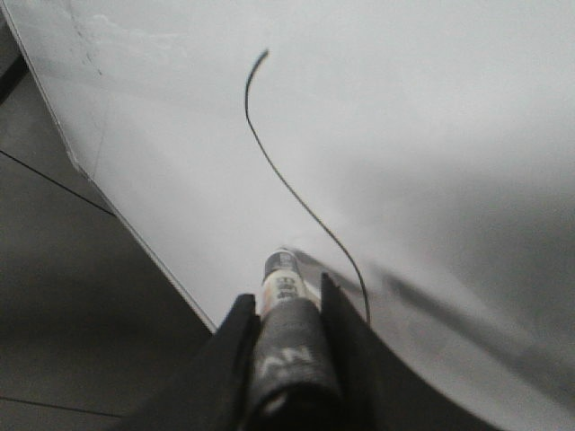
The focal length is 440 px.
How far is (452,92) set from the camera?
0.345ft

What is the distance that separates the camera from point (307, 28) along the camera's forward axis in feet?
0.441

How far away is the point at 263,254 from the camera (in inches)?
9.71

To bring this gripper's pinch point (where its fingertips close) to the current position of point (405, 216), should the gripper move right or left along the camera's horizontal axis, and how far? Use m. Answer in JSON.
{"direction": "right", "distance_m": 0.035}

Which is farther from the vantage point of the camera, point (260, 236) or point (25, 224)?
point (25, 224)

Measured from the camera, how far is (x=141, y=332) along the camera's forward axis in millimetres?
1034

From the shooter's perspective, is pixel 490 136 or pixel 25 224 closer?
pixel 490 136

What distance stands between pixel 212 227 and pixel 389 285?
15.9cm

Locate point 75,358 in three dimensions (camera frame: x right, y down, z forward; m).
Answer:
(-0.445, 0.328, 0.952)

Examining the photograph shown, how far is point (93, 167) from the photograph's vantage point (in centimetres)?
58.0

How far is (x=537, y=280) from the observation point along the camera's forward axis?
11.0cm

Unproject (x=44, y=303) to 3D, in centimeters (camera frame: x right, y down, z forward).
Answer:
(-46.1, 18.8, 85.7)

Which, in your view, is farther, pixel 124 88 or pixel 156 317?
pixel 156 317

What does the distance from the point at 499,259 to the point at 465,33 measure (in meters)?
0.058

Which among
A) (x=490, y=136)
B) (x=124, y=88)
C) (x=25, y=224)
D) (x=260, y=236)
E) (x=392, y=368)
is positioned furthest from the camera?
(x=25, y=224)

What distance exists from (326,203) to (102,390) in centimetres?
106.0

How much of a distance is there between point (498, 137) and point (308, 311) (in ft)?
0.191

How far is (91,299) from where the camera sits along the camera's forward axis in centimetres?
91.4

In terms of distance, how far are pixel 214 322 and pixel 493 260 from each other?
33.2 centimetres

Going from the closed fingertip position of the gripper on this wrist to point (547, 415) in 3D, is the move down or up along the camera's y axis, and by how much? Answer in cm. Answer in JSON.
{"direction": "down", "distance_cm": 2.9}

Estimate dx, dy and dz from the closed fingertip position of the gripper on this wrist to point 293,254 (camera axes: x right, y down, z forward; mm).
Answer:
(1, -10, 81)

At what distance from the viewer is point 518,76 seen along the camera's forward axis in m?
0.091

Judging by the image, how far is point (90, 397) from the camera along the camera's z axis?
1022 millimetres

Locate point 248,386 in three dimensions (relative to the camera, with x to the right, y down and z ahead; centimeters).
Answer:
(-0.6, 3.0, 7.4)

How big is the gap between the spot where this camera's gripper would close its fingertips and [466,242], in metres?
0.053

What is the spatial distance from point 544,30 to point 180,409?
0.301ft

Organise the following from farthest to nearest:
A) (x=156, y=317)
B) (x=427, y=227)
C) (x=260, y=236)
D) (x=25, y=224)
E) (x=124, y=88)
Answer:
1. (x=156, y=317)
2. (x=25, y=224)
3. (x=124, y=88)
4. (x=260, y=236)
5. (x=427, y=227)
